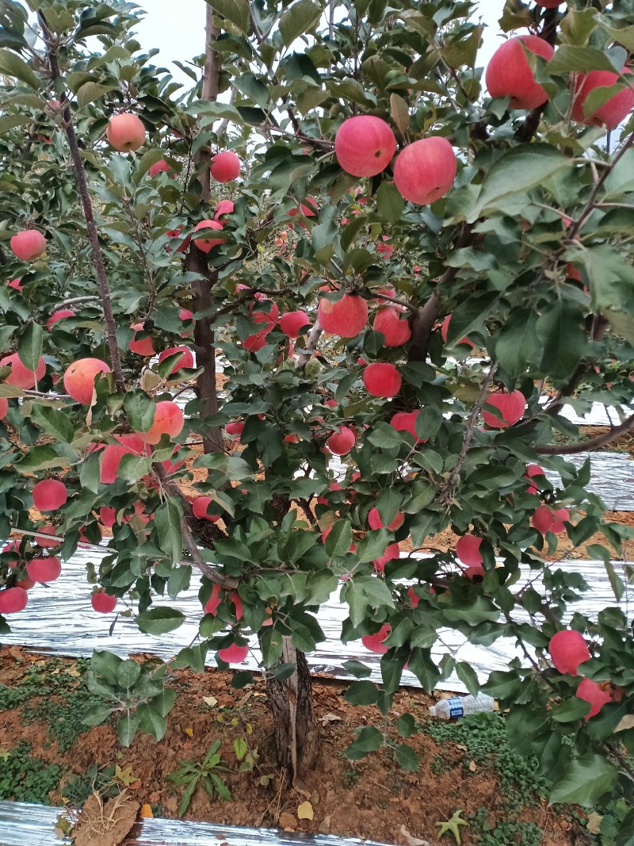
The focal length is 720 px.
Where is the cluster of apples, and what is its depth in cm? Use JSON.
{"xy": [570, 664], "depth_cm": 119.9}
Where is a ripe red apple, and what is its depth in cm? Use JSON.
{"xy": [517, 72], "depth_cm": 86.8}
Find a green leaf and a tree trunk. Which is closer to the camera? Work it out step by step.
Green leaf: pixel (517, 175), depth ≈ 64.8 cm
Tree trunk: pixel (293, 715), depth ≈ 185.8 cm
Depths: 64.8 < 185.8
Answer: green leaf
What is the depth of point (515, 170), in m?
0.652
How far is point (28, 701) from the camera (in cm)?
215.5
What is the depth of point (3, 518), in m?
1.384
